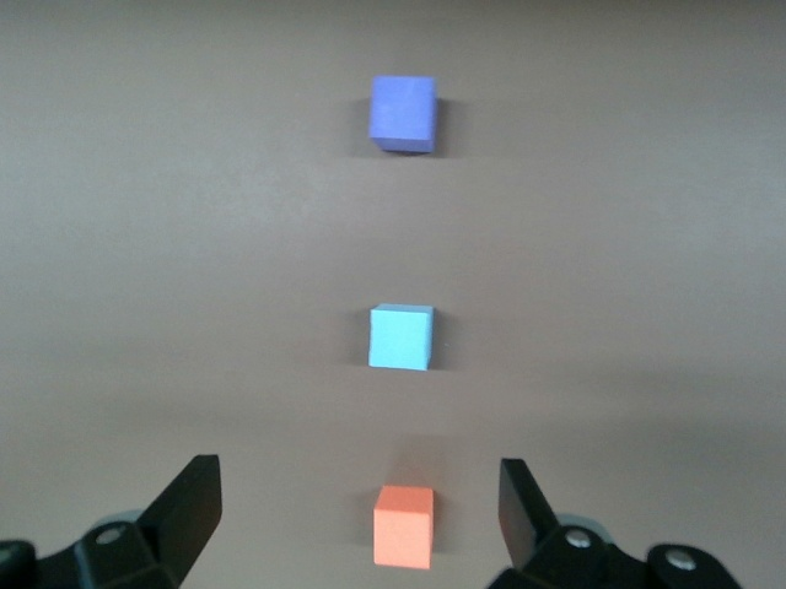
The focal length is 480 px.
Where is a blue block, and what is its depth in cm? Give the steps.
Position in the image: (402, 122)
Edge pixels: (369, 112), (435, 115)
Size in pixels = √((435 - 369)² + (115 - 112)²) = 66 px
Actual size ≈ 6.6 cm
Depth = focal length × actual size / size in pixels = 480 × 6.6 / 66 = 48.0 cm
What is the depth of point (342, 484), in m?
0.578
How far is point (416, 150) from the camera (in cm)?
51.5
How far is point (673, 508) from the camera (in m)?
0.527
